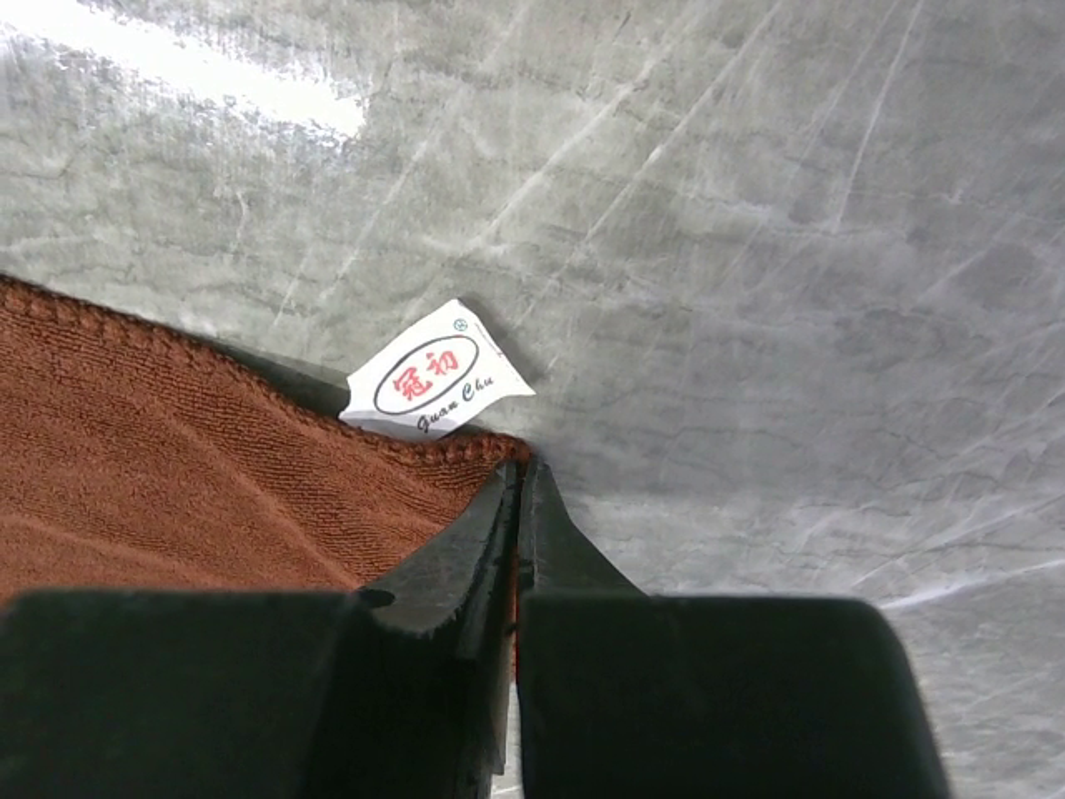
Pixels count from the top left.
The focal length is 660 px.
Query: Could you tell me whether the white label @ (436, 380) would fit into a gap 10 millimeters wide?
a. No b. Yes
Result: a. No
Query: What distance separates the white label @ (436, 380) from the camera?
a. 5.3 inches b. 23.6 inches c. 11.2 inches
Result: a. 5.3 inches
